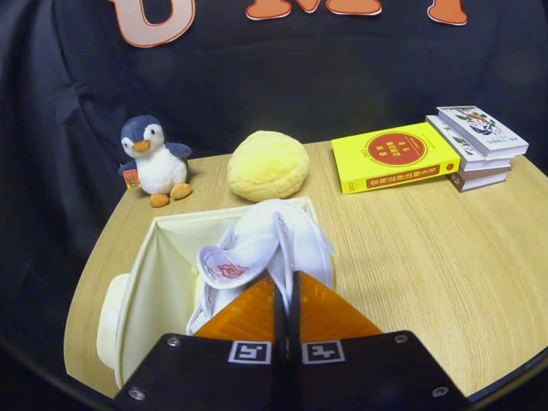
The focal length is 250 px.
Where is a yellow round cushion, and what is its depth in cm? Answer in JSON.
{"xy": [268, 165], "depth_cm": 45.2}
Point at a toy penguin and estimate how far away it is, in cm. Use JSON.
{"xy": [154, 159], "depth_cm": 49.9}
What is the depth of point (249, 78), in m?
0.65
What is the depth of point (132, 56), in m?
0.59
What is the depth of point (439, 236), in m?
0.36
